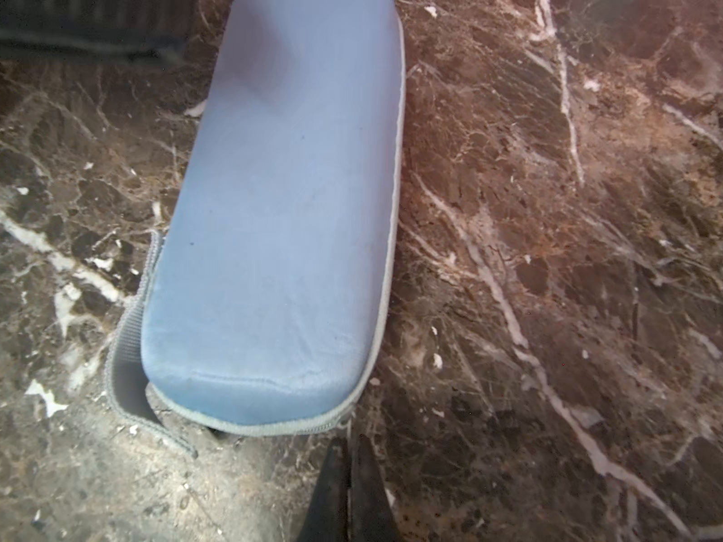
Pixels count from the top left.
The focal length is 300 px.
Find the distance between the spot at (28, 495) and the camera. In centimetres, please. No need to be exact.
approx. 11 cm
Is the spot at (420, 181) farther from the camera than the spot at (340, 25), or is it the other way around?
the spot at (420, 181)
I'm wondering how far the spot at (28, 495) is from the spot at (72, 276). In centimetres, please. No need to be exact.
approx. 8 cm
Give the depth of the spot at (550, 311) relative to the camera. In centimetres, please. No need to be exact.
approx. 15 cm
